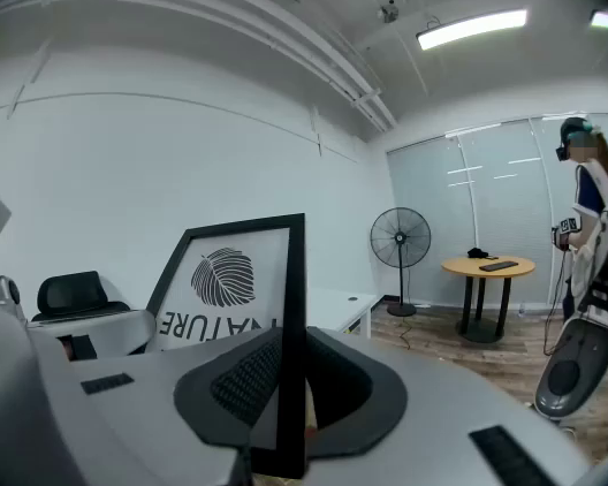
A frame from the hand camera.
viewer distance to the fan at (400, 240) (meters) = 2.23
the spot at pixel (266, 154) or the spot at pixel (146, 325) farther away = spot at pixel (266, 154)
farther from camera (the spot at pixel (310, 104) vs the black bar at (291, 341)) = spot at pixel (310, 104)
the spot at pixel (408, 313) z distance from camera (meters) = 2.14
